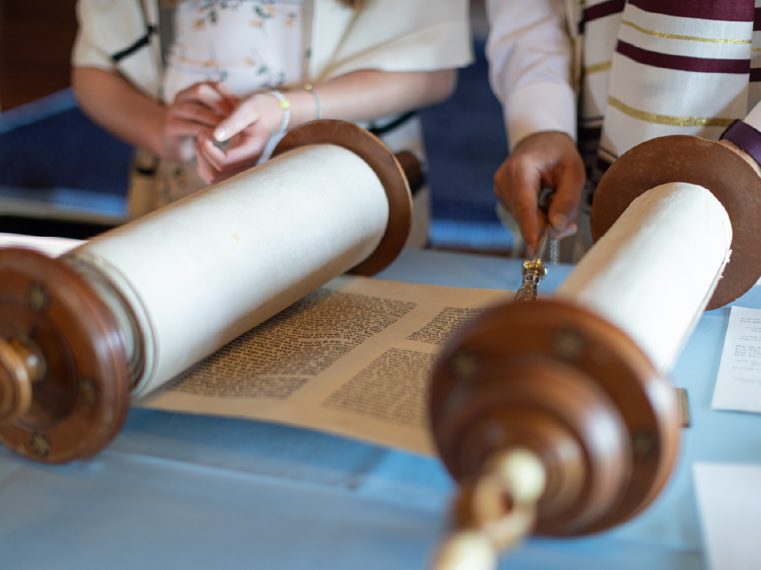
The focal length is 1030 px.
* **depth of the white shirt cuff (cm):** 130.7
* **measured depth of the rolled parchment section located at (236,253) (cm):** 90.4
* **sensor-to-wooden base of roller located at (558,412) distance (cm):** 69.5
* **line length the wooden base of roller located at (558,412) to the white shirt cuff located at (539,110) (cm):** 69.1
* **direct distance pixel (76,308)–the rolled parchment section located at (236,253) (cm):** 18.0
